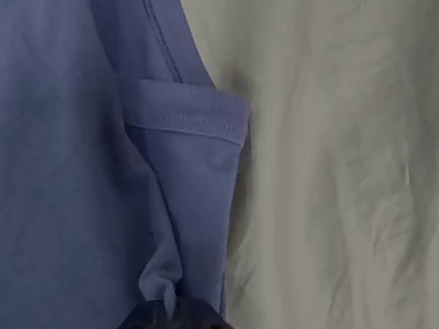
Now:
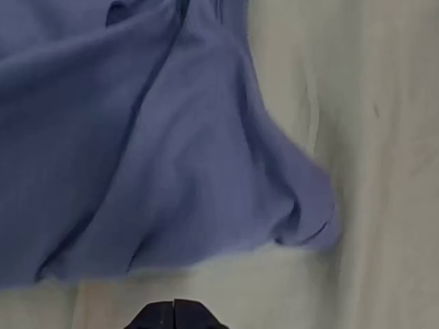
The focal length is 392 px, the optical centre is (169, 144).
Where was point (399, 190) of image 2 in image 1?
[322, 34]
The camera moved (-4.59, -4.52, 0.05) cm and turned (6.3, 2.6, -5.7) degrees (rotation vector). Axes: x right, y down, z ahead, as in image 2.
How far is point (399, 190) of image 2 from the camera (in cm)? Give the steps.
Same point in image 1: (322, 34)
Lens distortion: too large to triangulate
Estimated depth ≈ 16.4 cm
